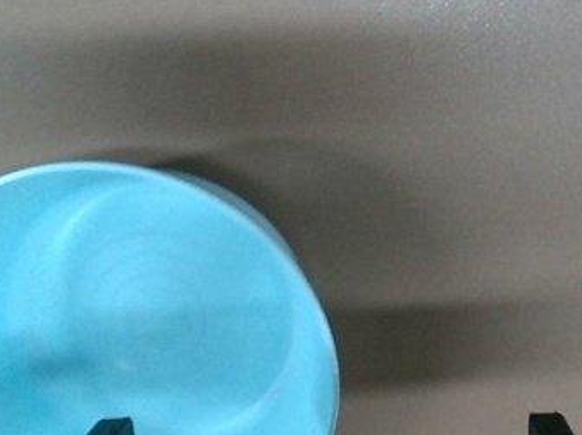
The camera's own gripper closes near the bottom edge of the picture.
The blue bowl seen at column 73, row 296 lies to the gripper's left.
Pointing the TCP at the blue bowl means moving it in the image up.
